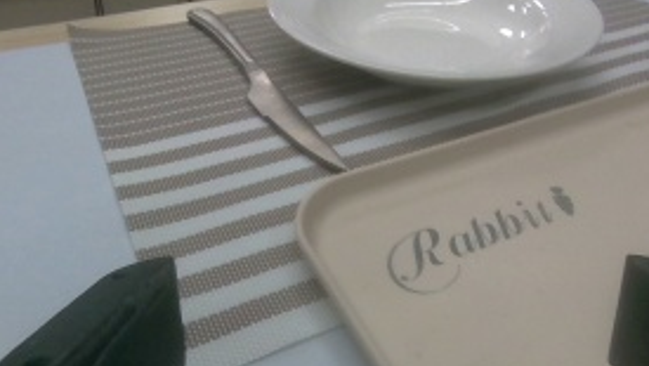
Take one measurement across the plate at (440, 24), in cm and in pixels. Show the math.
Actual span ≈ 19.4 cm
Edges: (279, 24), (602, 24)
Span in pixels = 602 - 279 = 323 px
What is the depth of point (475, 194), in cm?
24.0
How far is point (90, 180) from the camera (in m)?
0.244
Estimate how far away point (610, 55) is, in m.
0.355
